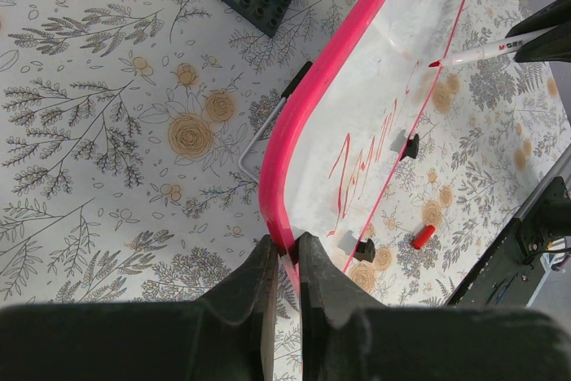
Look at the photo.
<question>Suppose the image were accidentally flipped top-to-bottom. On which side of centre would the marker near 502,46 then be, right or left?
1) left
2) right</question>
<answer>2</answer>
<question>To centre the marker near 502,46 in the photo, should the marker near 502,46 be slid right or left, as seen from the camera?
1) left
2) right</question>
<answer>1</answer>
<question>Which side of the red cap near 426,232 would you tap to send it away from the middle of the picture, right or left?
1) left
2) right</question>
<answer>1</answer>
